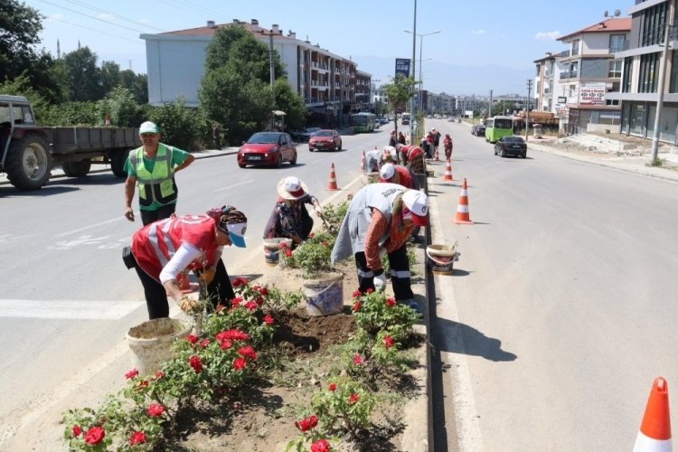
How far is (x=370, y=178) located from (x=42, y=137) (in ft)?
29.9

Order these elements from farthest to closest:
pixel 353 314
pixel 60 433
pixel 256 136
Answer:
pixel 256 136
pixel 353 314
pixel 60 433

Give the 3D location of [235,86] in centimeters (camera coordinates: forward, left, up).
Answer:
(4281, 714, 963)

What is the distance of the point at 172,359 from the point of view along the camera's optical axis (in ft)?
12.9

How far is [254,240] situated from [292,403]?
6486 millimetres

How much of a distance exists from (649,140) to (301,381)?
4884cm

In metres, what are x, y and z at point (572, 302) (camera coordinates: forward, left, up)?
(7.04, -2.65, -0.87)

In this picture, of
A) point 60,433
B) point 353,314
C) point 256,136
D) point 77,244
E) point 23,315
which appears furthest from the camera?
point 256,136

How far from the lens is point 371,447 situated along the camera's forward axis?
3.35m

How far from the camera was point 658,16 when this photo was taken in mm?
45250

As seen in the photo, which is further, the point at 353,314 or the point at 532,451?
the point at 353,314

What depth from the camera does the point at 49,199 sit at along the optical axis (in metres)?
14.8

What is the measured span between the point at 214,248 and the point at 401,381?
156cm

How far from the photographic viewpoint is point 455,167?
2786 centimetres

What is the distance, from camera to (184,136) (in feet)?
114

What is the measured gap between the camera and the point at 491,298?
721cm

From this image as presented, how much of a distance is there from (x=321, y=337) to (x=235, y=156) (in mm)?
29444

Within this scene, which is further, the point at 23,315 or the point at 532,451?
the point at 23,315

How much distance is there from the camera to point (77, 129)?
58.1 ft

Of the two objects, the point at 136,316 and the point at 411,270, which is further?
the point at 411,270

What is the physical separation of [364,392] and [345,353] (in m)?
0.80

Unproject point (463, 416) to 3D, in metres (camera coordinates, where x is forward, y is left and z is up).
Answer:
(4.35, -0.87, -1.33)

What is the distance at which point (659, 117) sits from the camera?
99.8ft
